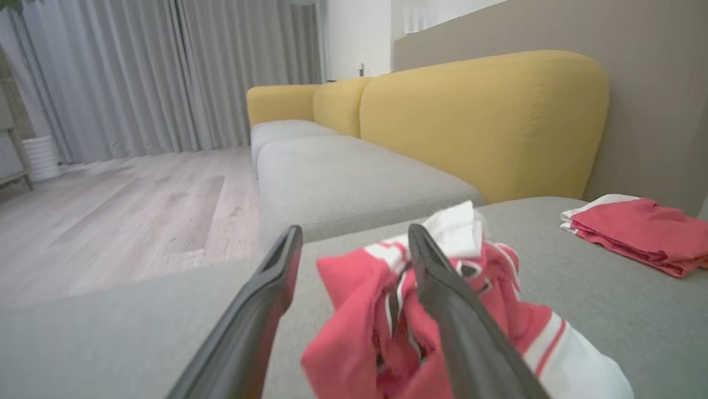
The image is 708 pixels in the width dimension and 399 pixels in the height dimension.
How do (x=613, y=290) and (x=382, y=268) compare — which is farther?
(x=613, y=290)

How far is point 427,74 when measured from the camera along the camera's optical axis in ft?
3.380

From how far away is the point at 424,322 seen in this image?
0.123 m

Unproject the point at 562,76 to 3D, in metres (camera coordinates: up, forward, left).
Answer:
(0.286, 0.625, -0.484)

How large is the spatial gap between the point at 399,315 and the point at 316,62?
3808 millimetres

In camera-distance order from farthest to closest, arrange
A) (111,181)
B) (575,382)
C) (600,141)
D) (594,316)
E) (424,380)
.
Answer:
(111,181)
(600,141)
(594,316)
(575,382)
(424,380)

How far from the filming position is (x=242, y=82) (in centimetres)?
325.1

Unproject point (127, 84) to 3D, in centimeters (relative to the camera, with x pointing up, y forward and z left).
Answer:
(124.6, 287.7, 244.9)

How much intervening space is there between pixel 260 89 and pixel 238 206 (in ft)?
5.004

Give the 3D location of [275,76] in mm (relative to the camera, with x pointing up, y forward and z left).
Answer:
(1503, 3346, 959)

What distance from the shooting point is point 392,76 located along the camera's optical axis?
4.263ft

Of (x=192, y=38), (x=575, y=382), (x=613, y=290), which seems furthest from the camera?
(x=192, y=38)

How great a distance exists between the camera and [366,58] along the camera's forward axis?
7.046ft

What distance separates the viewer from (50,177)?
226.2cm

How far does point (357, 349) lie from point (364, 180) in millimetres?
614

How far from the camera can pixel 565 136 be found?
66.9 centimetres

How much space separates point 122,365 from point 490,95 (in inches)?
34.26

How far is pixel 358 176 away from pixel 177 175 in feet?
6.859

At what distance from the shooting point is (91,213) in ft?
4.996

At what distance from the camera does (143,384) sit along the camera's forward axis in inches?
7.63

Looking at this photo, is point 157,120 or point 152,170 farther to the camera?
point 157,120

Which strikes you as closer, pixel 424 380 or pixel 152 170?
pixel 424 380

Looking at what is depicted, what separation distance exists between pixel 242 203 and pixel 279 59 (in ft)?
7.949
